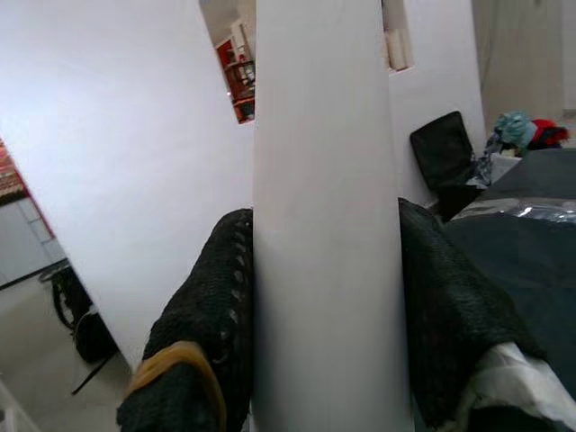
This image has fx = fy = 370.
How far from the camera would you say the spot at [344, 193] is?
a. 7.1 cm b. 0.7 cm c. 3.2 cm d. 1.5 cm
a
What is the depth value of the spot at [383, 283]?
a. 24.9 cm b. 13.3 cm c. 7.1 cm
c
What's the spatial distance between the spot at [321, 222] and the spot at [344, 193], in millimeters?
7 mm
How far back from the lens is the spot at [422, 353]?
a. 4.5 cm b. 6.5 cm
b
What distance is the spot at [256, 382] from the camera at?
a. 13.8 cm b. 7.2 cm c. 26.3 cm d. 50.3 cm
b
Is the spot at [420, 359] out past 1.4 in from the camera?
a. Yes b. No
a
